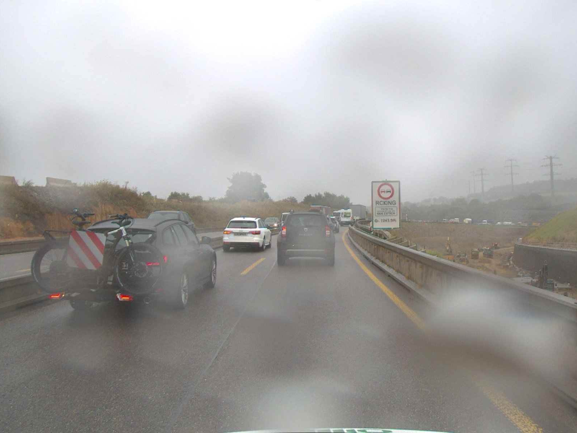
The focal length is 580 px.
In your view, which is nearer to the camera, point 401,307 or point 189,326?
point 189,326

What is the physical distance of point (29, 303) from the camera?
766 cm

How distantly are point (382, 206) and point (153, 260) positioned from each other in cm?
1808

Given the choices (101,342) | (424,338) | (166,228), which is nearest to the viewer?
(101,342)

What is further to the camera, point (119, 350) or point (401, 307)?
point (401, 307)

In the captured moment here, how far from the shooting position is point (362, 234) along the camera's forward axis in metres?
25.3

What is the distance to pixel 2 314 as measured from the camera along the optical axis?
7518 millimetres

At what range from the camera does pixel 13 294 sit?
7.57 metres

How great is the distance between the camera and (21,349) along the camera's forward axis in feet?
24.5

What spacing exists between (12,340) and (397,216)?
19.5 metres

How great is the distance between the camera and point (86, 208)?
50587 mm

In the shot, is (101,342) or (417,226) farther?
(417,226)

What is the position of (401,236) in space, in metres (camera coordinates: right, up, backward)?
(4.90, -0.81, -25.00)

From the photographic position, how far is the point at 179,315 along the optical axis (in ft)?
27.5

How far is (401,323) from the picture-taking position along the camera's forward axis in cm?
2465

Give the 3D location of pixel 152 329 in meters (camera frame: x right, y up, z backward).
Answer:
(-1.85, -1.46, -8.00)

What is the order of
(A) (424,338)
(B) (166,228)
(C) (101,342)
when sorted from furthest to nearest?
(A) (424,338) → (B) (166,228) → (C) (101,342)

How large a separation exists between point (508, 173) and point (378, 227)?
19.0ft

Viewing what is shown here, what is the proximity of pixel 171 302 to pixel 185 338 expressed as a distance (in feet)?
2.43

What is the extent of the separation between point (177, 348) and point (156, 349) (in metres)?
0.30

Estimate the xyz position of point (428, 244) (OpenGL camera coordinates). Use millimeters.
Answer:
(5998, -1147, -24688)

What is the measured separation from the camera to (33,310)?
25.1 feet

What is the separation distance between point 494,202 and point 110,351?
19.9m
